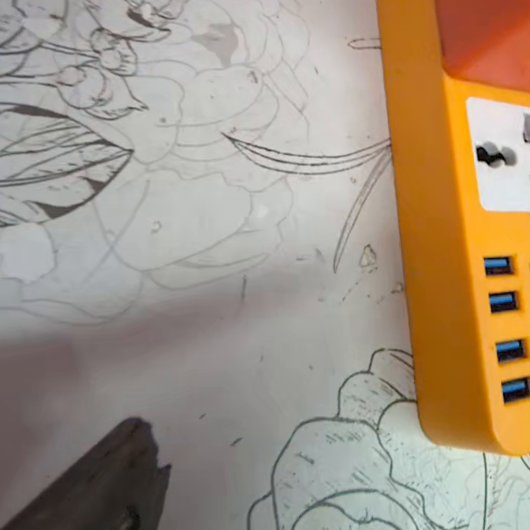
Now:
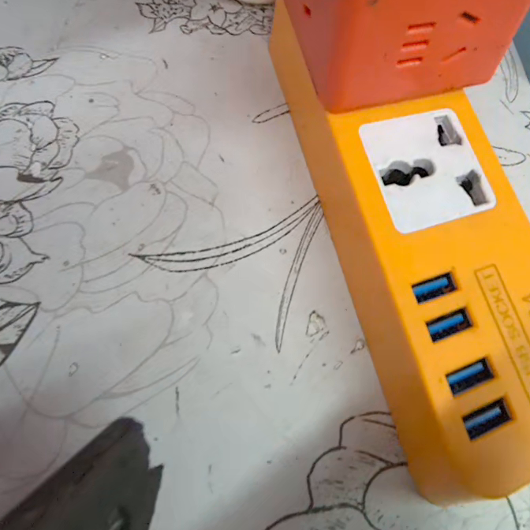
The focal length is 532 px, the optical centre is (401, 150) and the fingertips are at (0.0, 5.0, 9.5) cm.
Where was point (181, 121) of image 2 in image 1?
[286, 16]
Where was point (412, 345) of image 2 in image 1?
[476, 310]
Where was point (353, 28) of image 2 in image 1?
out of view
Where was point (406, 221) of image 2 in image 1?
[489, 199]
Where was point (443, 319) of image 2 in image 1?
[500, 295]
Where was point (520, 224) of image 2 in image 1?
out of view
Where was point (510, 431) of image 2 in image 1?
out of view
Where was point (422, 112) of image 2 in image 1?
[515, 104]
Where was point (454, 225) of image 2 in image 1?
[523, 216]
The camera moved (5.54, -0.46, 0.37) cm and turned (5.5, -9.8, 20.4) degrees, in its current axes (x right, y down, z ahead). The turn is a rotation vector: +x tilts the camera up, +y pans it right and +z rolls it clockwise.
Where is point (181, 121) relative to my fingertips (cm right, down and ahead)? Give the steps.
Same point in image 1: (286, 16)
Lens distortion: small
With the camera's turn undone = (286, 16) rotated by (-5.5, 9.8, -20.4) degrees = (349, 102)
Disparity in x = 349 - 181 = 168 px
Pixels from centre = 349 - 401 = -52 px
Depth = (focal length * move right - pixels from centre * move ahead) / disparity = (532 * 5.54 - (-52) * 0.37) / 168 = (2947.28 - (-19.24)) / 168 = 2966.52 / 168 = 17.7 cm
Right of the camera = (x - centre x) * depth / focal length = (181 - 401) * 17.7 / 532 = -7.3 cm
Down from the camera = (y - centre y) * depth / focal length = (121 - 150) * 17.7 / 532 = -1.0 cm
From the fingertips = (right, down, depth) - fingertips = (-7.3, -1.0, 17.7) - (0.0, 5.0, 9.5) = (-7.3, -6.0, 8.2) cm
Between the fingers? no
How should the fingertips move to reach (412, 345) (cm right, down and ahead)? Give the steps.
Same point in image 1: (476, 310)
Lens distortion: small
With the camera's turn undone = (476, 310) rotated by (-5.5, 9.8, -20.4) degrees = (640, 319)
Disparity in x = 640 - 412 = 228 px
Pixels from centre = 640 - 401 = 239 px
Depth = (focal length * move right - pixels from centre * move ahead) / disparity = (532 * 5.54 - 239 * 0.37) / 228 = (2947.28 - 88.43) / 228 = 2858.85 / 228 = 12.5 cm
Right of the camera ~ 0.3 cm
Down from the camera ~ 4.3 cm
From the fingertips = (right, down, depth) - fingertips = (0.3, 4.3, 12.5) - (0.0, 5.0, 9.5) = (0.3, -0.7, 3.0) cm
Between the fingers? no
